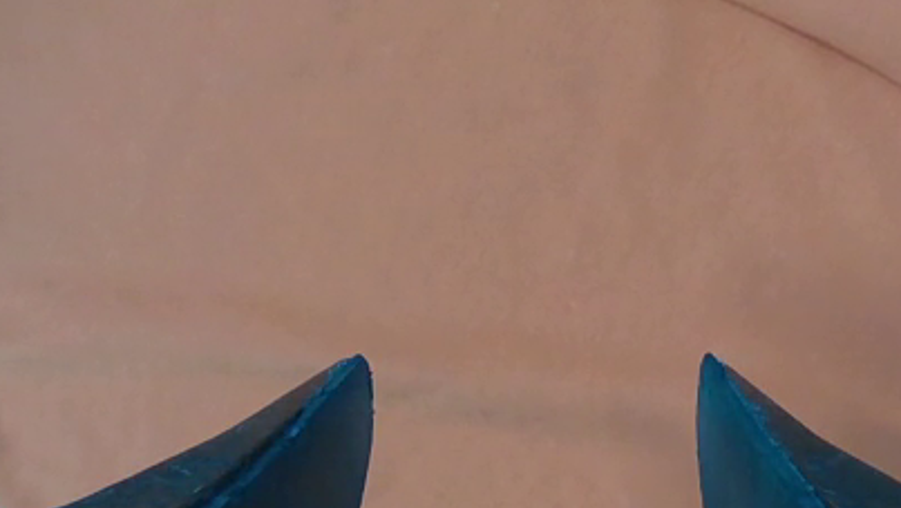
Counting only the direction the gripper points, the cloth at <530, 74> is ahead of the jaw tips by 12 centimetres.
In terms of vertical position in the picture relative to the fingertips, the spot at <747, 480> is further down.
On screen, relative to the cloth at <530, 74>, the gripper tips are lower.
